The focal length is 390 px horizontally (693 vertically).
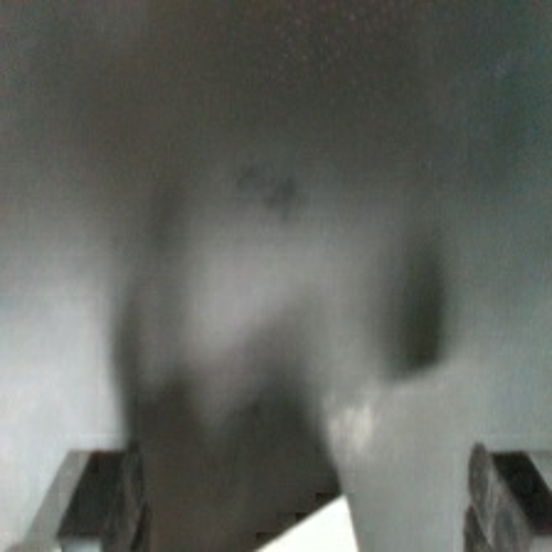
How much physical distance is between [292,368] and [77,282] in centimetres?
4.9

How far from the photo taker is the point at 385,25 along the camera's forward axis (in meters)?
0.081

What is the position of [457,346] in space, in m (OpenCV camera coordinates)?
(0.044, 0.011, 0.098)

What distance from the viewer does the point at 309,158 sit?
3.32 inches

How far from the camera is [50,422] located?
0.294 ft

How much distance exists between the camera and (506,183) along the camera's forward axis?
0.091 metres

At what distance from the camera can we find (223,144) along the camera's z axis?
82 mm

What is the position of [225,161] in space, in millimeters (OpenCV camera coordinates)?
(-12, -13, 82)

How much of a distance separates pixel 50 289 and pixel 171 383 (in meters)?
0.028

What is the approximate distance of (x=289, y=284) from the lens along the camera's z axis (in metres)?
0.090

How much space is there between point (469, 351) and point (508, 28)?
0.142 feet

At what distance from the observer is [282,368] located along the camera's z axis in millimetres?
94

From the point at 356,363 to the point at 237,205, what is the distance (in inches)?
1.44

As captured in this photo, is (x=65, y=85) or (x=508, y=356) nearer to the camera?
(x=65, y=85)

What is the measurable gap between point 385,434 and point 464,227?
0.035m

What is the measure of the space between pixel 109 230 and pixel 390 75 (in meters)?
0.062

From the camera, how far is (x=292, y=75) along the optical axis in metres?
0.081

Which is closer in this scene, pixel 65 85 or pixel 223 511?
pixel 65 85

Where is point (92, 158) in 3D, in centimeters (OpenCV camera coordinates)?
(-3.8, -1.3, 7.9)

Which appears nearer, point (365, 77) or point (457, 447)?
point (365, 77)

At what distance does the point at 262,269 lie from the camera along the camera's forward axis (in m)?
0.088
